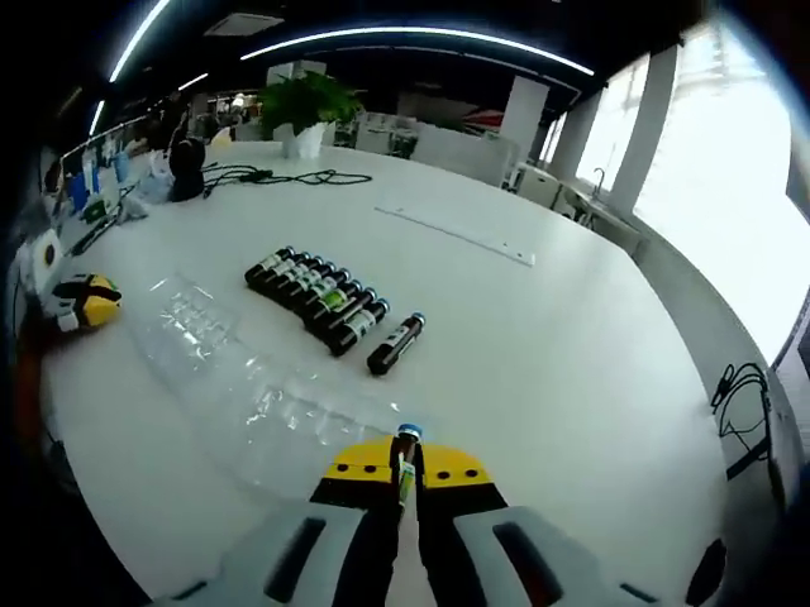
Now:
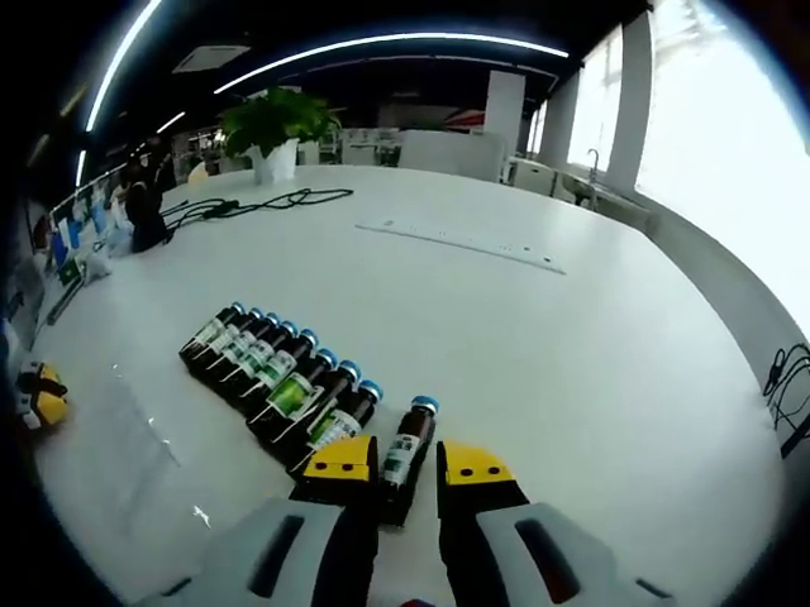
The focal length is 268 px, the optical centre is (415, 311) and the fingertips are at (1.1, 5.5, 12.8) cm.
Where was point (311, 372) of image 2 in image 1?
[347, 290]
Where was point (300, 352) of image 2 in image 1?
[339, 279]
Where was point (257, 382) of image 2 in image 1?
[313, 294]
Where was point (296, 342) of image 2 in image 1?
[336, 274]
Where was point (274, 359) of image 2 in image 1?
[322, 281]
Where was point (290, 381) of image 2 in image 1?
[334, 293]
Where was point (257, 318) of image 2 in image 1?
[307, 258]
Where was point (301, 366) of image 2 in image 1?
[340, 286]
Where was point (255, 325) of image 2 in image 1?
[306, 261]
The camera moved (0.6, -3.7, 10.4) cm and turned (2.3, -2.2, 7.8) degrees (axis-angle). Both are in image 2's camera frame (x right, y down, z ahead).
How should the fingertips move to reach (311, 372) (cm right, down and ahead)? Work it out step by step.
In image 1: (347, 290)
Lens distortion: too large to triangulate
Estimated depth ≈ 14.6 cm
Right of the camera ≈ -6.1 cm
Down from the camera ≈ 3.6 cm
Offset = (right, down, depth) - fingertips = (-6.1, 3.6, 14.6) - (1.1, 5.5, 12.8) = (-7.2, -1.9, 1.8) cm
Between the fingers? no
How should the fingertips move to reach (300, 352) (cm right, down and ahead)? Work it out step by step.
In image 1: (339, 279)
Lens distortion: too large to triangulate
Estimated depth ≈ 15.8 cm
Right of the camera ≈ -7.3 cm
Down from the camera ≈ 2.6 cm
Offset = (right, down, depth) - fingertips = (-7.3, 2.6, 15.8) - (1.1, 5.5, 12.8) = (-8.4, -2.9, 3.0) cm
Between the fingers? no
